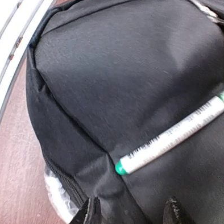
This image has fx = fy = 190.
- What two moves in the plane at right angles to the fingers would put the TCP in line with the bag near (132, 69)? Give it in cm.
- 0 cm to the left; 6 cm up.
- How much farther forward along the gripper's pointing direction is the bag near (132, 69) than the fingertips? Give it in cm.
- 4 cm.
